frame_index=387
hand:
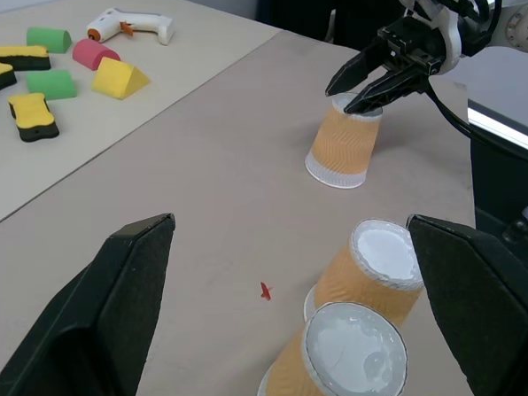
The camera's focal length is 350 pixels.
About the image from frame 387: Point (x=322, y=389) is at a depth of one hundred forty-four millimetres.
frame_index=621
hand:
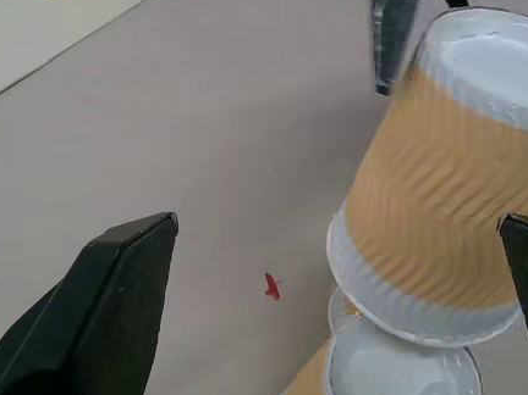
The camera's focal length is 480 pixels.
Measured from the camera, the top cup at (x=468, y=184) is one hundred twelve millimetres away.
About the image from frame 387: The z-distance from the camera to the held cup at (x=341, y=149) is three hundred sixty-four millimetres.
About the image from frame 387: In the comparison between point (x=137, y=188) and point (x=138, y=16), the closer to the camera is point (x=137, y=188).
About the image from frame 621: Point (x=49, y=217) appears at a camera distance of two hundred sixty-two millimetres.
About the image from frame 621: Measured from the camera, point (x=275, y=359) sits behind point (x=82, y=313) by one hundred fifty-eight millimetres.
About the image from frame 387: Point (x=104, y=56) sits four hundred ninety-four millimetres from the camera.
